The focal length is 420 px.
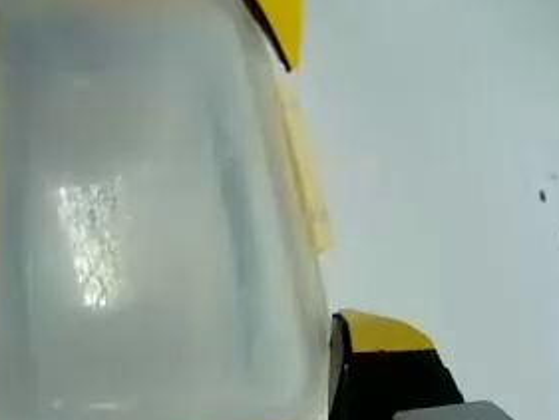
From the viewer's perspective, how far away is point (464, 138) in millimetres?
293

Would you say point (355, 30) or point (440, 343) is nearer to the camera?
point (440, 343)

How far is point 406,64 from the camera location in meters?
0.293

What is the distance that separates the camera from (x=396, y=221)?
0.802 ft

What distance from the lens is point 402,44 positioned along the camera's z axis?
300 mm

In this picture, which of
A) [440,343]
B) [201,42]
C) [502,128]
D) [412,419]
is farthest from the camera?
[502,128]

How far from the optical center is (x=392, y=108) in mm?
272

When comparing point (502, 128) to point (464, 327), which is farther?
point (502, 128)

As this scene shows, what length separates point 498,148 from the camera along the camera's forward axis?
309 millimetres

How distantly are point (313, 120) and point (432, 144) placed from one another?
0.310 feet

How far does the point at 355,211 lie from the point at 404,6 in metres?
0.199

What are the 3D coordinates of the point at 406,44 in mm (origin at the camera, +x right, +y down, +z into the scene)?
(106, -119, 302)

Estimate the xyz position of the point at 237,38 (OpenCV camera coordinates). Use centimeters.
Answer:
(-1.7, -7.8, 18.1)

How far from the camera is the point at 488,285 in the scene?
262 millimetres

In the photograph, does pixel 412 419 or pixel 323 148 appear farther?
pixel 323 148

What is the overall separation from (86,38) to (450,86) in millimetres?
269

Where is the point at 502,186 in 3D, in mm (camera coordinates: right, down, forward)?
(176, -8, 297)

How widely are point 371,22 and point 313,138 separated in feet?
0.408

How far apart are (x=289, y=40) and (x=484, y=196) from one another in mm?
209

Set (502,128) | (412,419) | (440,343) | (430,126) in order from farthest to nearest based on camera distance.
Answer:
(502,128)
(430,126)
(440,343)
(412,419)

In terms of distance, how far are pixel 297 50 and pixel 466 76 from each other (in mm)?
234

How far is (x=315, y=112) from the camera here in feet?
0.804

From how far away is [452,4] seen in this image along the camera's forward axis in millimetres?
357
